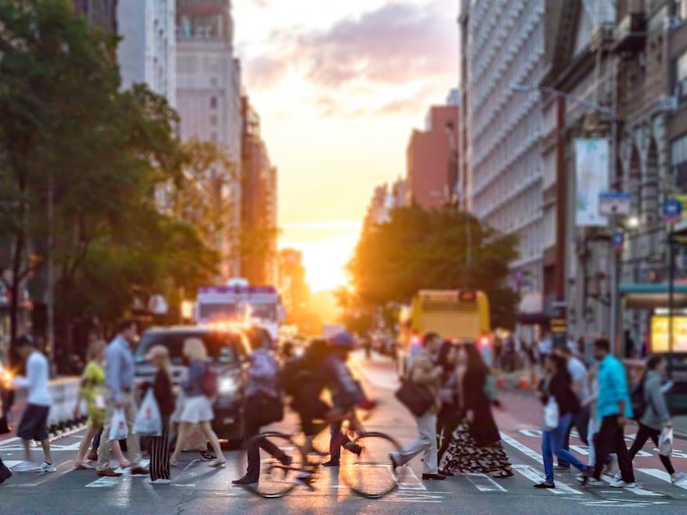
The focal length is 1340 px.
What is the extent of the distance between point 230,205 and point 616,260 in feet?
126

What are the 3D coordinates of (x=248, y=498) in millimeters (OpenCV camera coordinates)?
(-981, 2488, 13756)

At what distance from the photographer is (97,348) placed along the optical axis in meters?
19.0

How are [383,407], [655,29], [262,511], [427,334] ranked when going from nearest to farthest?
[262,511]
[427,334]
[383,407]
[655,29]

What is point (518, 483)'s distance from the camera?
50.9 feet

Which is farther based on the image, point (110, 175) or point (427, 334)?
point (110, 175)

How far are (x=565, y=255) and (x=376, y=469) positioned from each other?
55746mm

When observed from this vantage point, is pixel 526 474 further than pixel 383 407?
No

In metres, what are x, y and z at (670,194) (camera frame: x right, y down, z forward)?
(11.64, -2.24, 47.66)

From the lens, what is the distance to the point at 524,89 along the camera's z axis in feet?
133

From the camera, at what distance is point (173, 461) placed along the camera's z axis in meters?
16.4

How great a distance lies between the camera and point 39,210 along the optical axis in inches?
1737

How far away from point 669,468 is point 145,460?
6499 mm

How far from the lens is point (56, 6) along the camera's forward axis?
40.1m

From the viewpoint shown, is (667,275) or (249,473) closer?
(249,473)

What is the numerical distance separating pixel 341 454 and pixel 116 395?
3033mm

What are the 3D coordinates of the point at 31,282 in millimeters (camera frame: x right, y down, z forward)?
(-12983, 1049, 55546)

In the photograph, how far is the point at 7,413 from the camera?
27.3 m

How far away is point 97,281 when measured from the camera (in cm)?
5533

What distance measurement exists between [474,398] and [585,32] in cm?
5075

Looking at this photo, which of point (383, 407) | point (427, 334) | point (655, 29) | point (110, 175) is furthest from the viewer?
point (655, 29)

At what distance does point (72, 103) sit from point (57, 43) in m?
1.88

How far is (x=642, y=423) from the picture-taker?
1551cm
